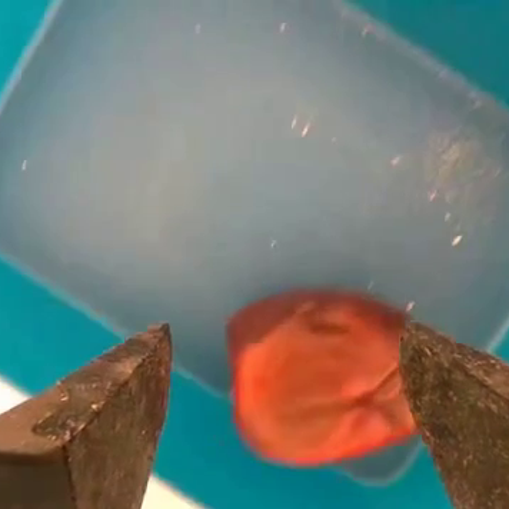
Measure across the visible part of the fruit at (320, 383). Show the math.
Physical span ≈ 5.5 cm
Edges: (313, 291), (327, 463)
Span in the image = √((327 − 313)² + (463 − 291)²) = 173 px
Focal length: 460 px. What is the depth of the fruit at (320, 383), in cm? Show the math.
Distance from the camera = focal length × physical span ÷ span in the image = 460 × 5.5 ÷ 173 = 14.6 cm
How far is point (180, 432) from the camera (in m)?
0.164
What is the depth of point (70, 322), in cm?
18.7
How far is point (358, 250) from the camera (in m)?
0.194
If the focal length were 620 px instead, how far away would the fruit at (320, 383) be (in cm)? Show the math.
Distance from the camera = focal length × physical span ÷ span in the image = 620 × 5.5 ÷ 173 = 19.7 cm
